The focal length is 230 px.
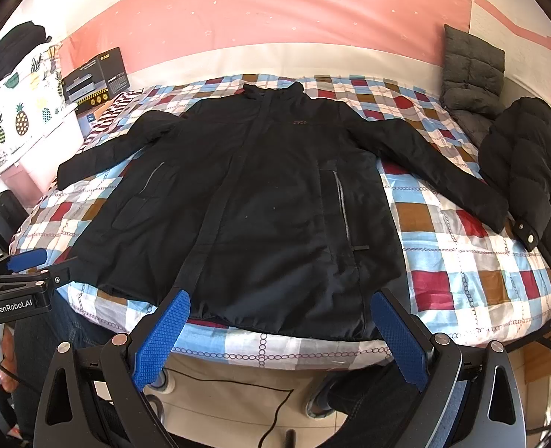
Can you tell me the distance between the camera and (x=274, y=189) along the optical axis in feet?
1.136

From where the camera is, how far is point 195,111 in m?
0.555

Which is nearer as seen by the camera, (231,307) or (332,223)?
(231,307)

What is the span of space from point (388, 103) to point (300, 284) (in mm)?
782

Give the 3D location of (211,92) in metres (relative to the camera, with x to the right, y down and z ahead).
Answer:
(-0.244, -0.497, 0.737)

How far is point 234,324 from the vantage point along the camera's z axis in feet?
0.726

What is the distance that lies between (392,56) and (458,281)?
914mm

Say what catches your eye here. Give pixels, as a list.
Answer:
- cable [277, 409]
- grey quilted cushion [469, 75]
- black puffer jacket [532, 179]

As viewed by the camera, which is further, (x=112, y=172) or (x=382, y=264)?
(x=112, y=172)

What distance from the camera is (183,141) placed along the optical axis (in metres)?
0.467

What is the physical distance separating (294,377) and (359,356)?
1.341 feet

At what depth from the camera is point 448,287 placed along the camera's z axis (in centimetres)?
25.6

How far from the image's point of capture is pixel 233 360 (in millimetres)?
234

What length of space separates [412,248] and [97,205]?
1.993 ft

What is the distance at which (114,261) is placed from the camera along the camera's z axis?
0.259 metres

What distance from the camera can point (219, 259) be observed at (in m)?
0.264

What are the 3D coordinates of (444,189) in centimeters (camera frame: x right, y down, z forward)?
(33.9, -7.2, 36.3)

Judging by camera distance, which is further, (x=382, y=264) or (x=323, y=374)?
(x=323, y=374)
